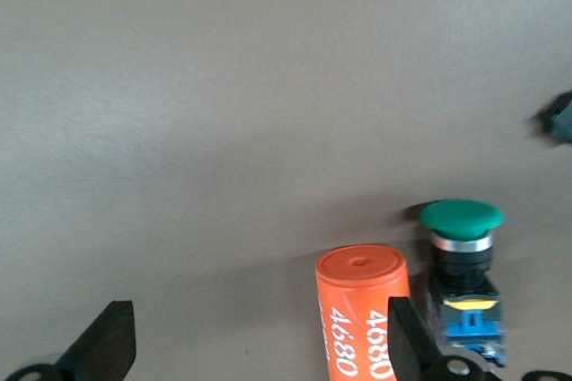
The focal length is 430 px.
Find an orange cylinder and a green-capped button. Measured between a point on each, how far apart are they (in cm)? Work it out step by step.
Orange cylinder: pixel (357, 275), depth ≈ 20.8 cm
Green-capped button: pixel (462, 219), depth ≈ 20.9 cm
Offset across the image ≈ 5.8 cm
Depth offset = 20.9 - 20.8 = 0.1 cm
Total distance = √(offset across the image² + depth offset²) = √(5.8² + 0.1²) = 5.8 cm
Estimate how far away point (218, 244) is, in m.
0.248
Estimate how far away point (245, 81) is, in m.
0.234
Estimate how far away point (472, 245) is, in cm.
20.7
